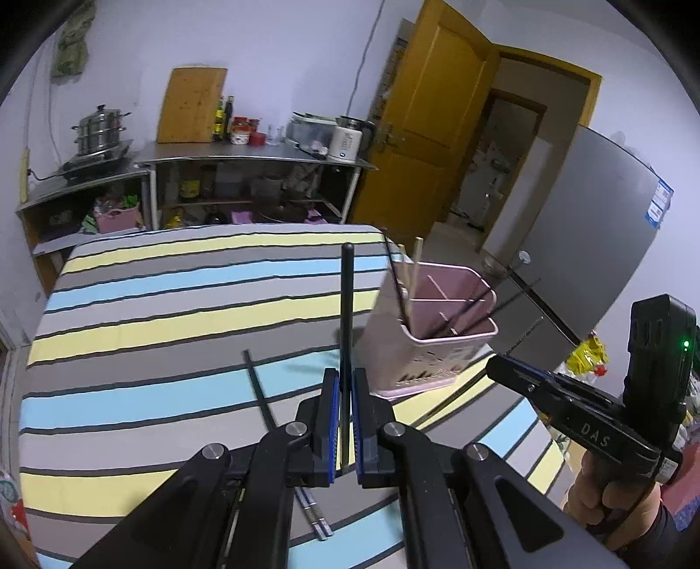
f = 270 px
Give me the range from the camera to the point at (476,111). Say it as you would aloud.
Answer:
One hundred thirty-nine centimetres
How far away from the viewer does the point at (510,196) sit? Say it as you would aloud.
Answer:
Two hundred forty centimetres
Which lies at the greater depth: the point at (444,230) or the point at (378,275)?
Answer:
The point at (444,230)
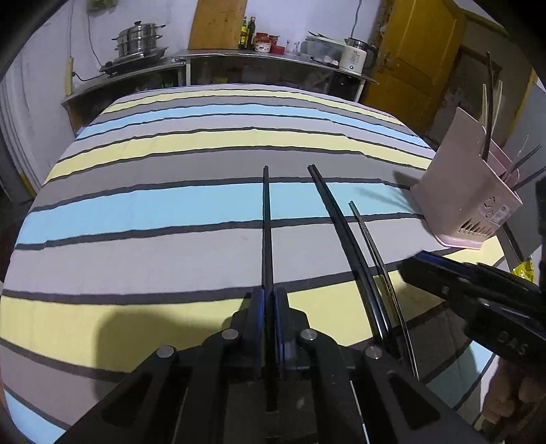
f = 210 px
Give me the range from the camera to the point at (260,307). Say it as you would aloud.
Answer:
Ten centimetres
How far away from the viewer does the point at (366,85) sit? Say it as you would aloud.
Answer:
One hundred three centimetres
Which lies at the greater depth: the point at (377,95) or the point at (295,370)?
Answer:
The point at (377,95)
